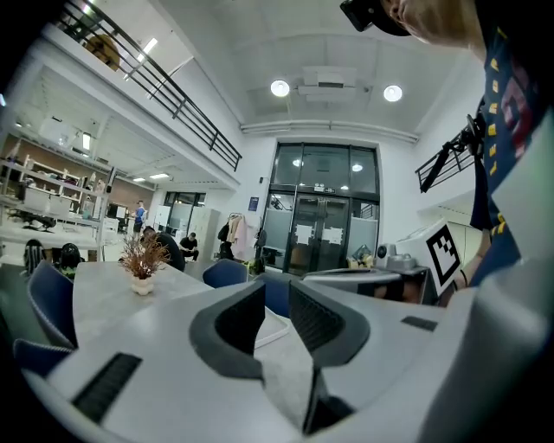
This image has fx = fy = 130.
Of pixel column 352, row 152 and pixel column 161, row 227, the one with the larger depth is pixel column 161, row 227.
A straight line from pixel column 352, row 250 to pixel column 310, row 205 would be 6 ft long.
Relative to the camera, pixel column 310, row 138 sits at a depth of 13 ft.
